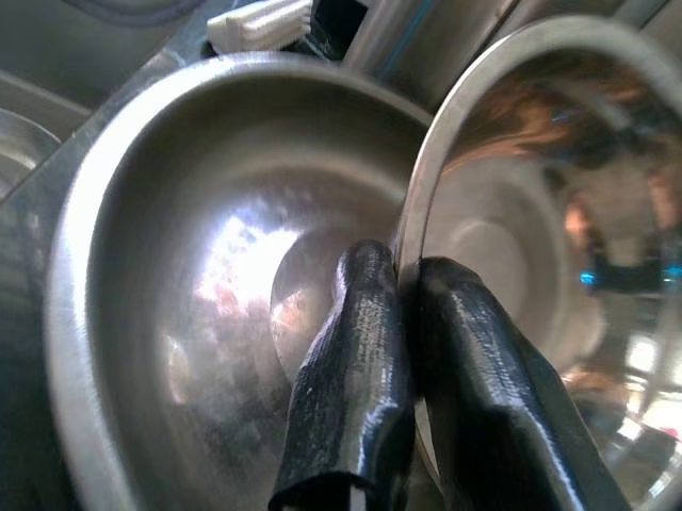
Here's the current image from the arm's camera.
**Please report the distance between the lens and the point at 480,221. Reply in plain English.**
The point at 480,221 has a depth from the camera of 15.2cm.

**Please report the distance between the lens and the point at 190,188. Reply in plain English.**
The point at 190,188 has a depth from the camera of 13.3cm.

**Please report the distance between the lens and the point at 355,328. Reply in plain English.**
The point at 355,328 has a depth from the camera of 6.4cm.

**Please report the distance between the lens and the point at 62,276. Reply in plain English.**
The point at 62,276 has a depth from the camera of 8.6cm.

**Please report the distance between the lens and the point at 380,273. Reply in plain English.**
The point at 380,273 has a depth from the camera of 7.8cm.

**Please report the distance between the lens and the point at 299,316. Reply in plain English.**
The point at 299,316 has a depth from the camera of 14.4cm.

